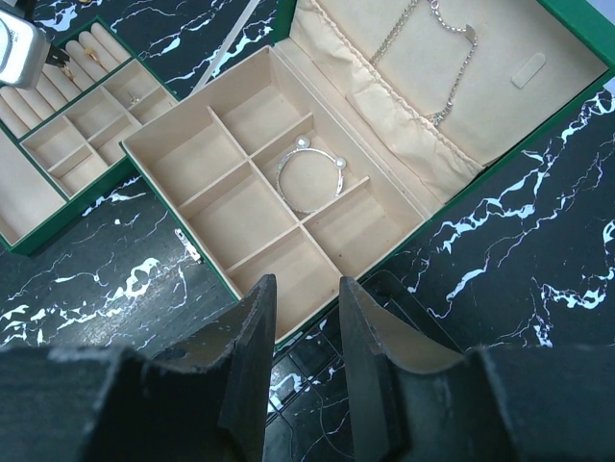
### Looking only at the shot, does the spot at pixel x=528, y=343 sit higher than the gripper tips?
no

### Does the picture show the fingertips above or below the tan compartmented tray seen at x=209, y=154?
below

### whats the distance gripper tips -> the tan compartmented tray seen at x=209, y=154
about 27.9 cm

